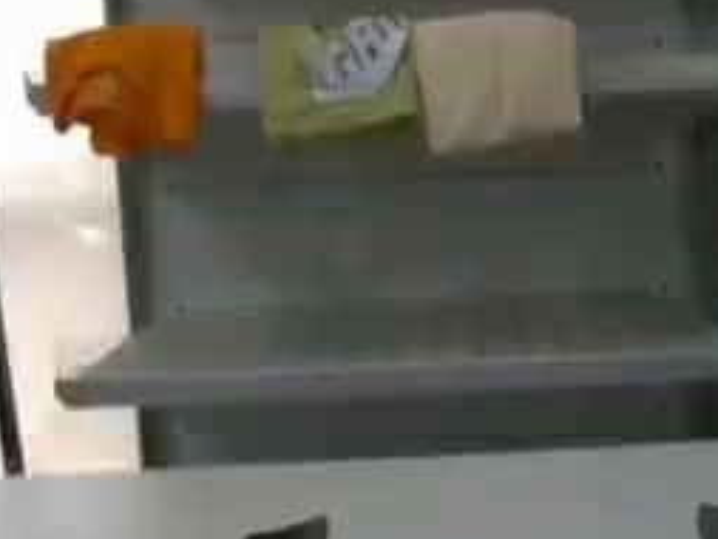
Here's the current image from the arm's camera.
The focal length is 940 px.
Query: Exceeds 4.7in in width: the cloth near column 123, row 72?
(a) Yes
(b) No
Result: (a)
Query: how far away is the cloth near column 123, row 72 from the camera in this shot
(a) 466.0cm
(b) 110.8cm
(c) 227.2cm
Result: (b)
